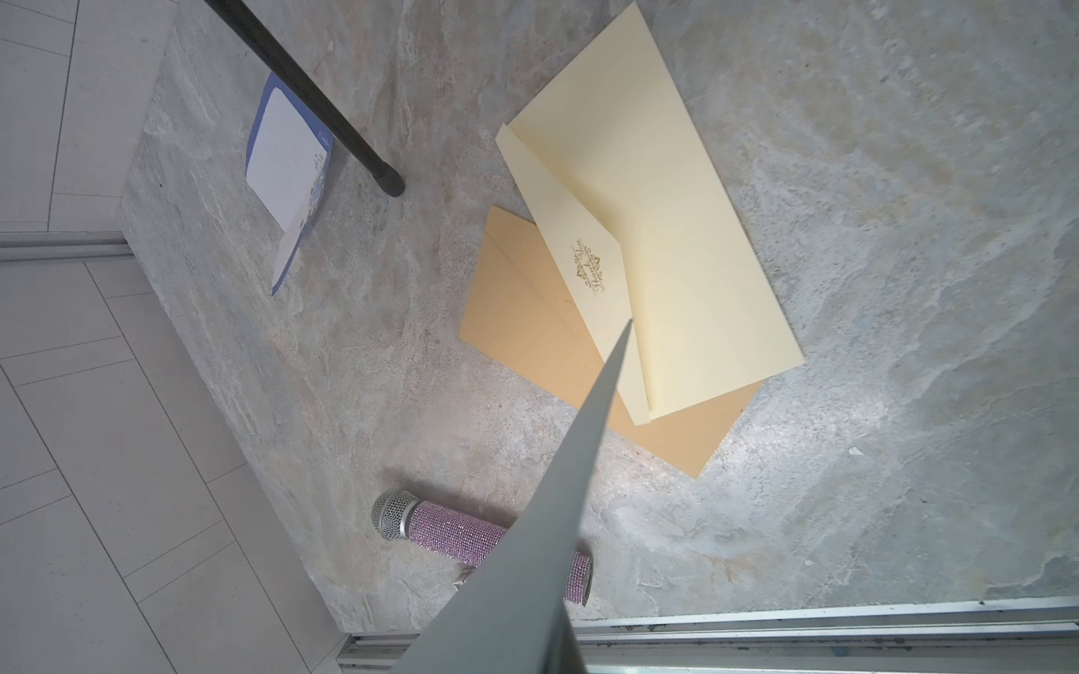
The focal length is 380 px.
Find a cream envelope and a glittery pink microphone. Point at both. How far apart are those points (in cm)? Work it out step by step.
Cream envelope: at (608, 162), depth: about 24.6 cm
Glittery pink microphone: at (436, 527), depth: about 37.6 cm
Difference in the image plane: about 31.0 cm
Depth difference = 37.6 - 24.6 = 13.0 cm
Total distance = sqrt(difference in the image plane^2 + depth difference^2) = sqrt(31.0^2 + 13.0^2) = 33.6 cm
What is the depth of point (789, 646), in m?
0.290
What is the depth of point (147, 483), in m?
0.554
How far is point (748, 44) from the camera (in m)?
0.200
